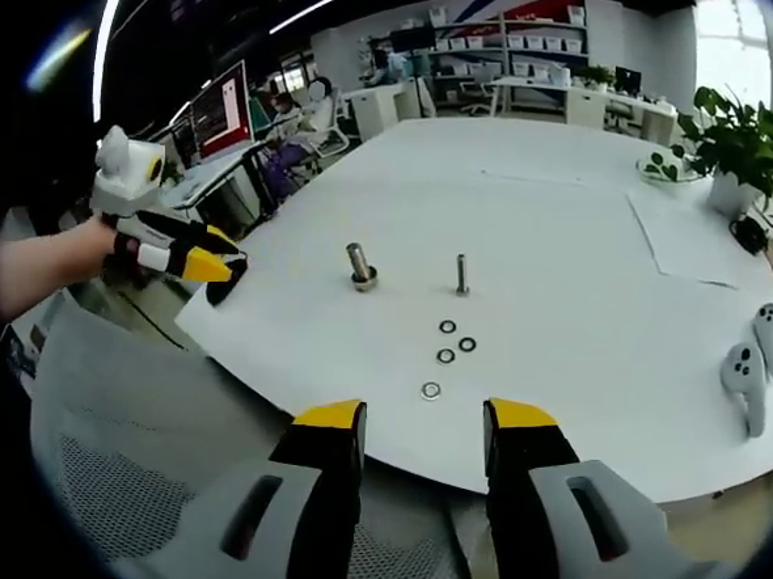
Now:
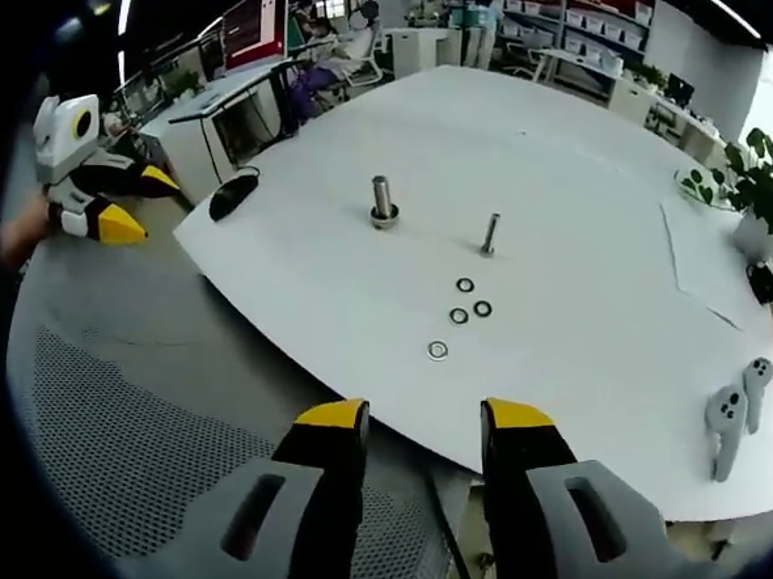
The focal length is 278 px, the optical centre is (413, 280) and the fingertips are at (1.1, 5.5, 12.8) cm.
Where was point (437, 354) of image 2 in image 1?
[430, 394]
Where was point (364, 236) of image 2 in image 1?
[348, 300]
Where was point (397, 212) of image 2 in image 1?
[375, 273]
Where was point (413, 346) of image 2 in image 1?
[407, 391]
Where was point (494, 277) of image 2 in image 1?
[474, 313]
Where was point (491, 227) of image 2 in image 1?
[461, 267]
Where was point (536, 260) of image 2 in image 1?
[511, 288]
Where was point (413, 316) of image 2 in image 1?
[402, 365]
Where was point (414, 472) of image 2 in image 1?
[433, 513]
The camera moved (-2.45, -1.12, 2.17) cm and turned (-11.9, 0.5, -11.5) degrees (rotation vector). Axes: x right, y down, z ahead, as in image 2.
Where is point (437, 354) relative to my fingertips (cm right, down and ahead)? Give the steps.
Match in image 1: (430, 394)
Lens distortion: small
With the camera's turn undone = (430, 394) rotated by (11.9, -0.5, 11.5) degrees = (411, 332)
Parallax in x = 411 - 437 = -26 px
Pixels from centre = 411 - 413 = -2 px
Depth = (focal length * move right - pixels from centre * move ahead) / parallax = (278 * (-2.45) - (-2) * 2.17) / (-26) = (-681.1 - (-4.34)) / (-26) = -676.76 / (-26) = 26.0 cm
Right of the camera ~ 2.2 cm
Down from the camera ~ 7.1 cm
From the fingertips = (right, down, depth) - fingertips = (2.2, 7.1, 26.0) - (1.1, 5.5, 12.8) = (1.1, 1.6, 13.2) cm
Between the fingers? no
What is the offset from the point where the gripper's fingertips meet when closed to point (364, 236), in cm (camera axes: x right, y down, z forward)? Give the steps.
Match in image 1: (348, 300)
Lens distortion: small
With the camera's turn undone = (348, 300) rotated by (11.9, -0.5, 11.5) degrees = (348, 228)
Parallax in x = 348 - 364 = -16 px
Pixels from centre = 348 - 413 = -65 px
Depth = (focal length * move right - pixels from centre * move ahead) / parallax = (278 * (-2.45) - (-65) * 2.17) / (-16) = (-681.1 - (-141.05)) / (-16) = -540.05 / (-16) = 33.8 cm
Right of the camera ~ -6.1 cm
Down from the camera ~ -5.5 cm
From the fingertips = (right, down, depth) - fingertips = (-6.1, -5.5, 33.8) - (1.1, 5.5, 12.8) = (-7.2, -11.0, 21.0) cm
Between the fingers? no
